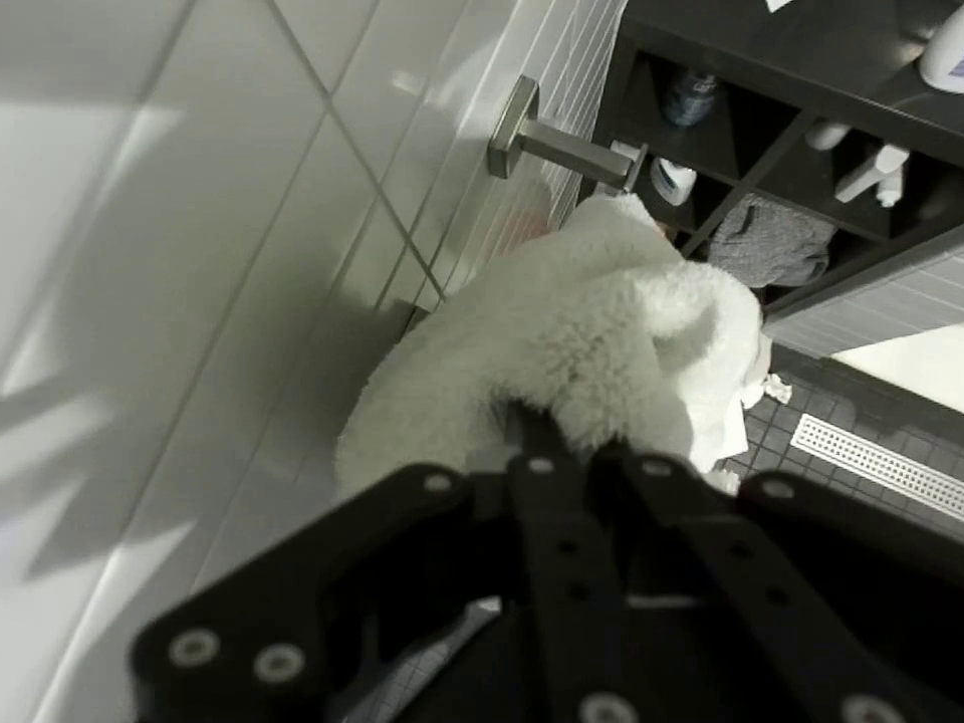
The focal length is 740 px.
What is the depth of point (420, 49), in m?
0.270
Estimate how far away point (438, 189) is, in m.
0.373
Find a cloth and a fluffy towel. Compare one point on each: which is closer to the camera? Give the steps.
Cloth: pixel (769, 244), depth: about 117.5 cm
Fluffy towel: pixel (599, 329), depth: about 15.7 cm
Depths: 15.7 < 117.5
Answer: fluffy towel
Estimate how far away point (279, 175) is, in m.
0.208
